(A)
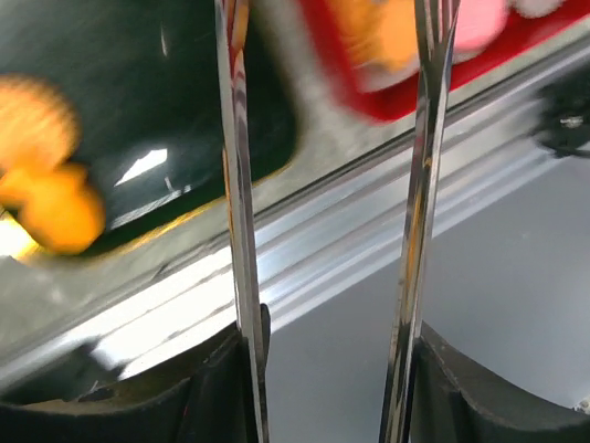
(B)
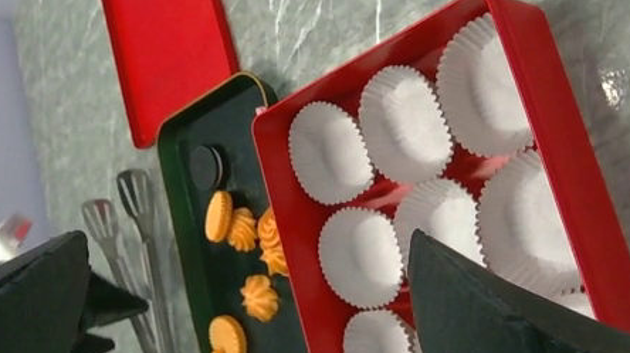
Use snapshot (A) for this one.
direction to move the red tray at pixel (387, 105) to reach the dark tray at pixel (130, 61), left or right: left
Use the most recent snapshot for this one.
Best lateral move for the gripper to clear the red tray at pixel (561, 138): left.
